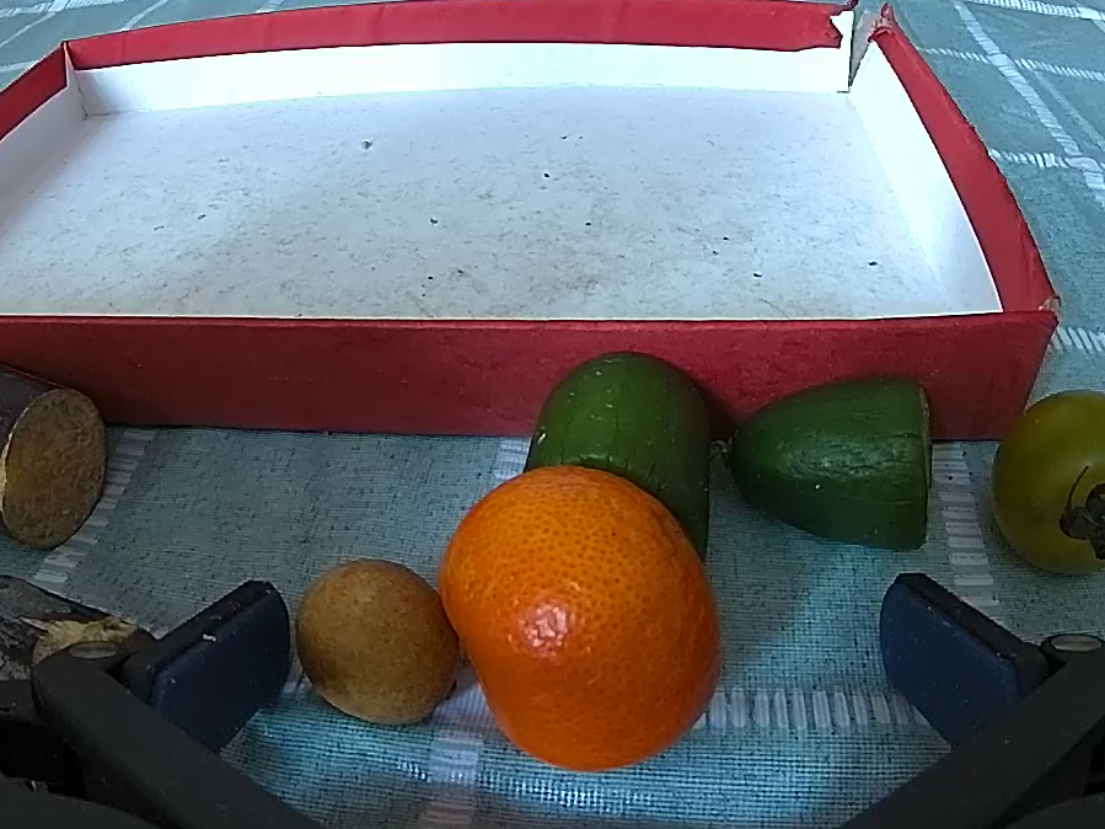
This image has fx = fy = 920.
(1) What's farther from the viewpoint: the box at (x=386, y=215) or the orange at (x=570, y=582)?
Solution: The box.
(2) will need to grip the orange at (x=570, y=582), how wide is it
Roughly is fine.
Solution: 3cm.
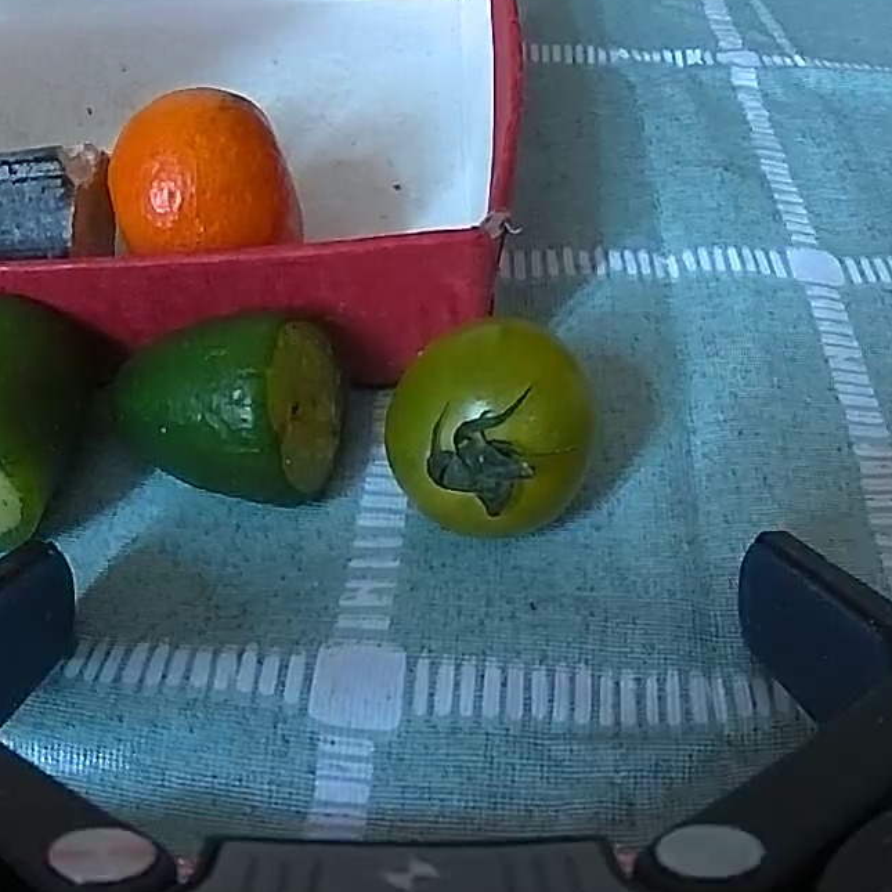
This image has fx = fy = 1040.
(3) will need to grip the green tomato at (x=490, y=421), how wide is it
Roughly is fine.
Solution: 3cm.
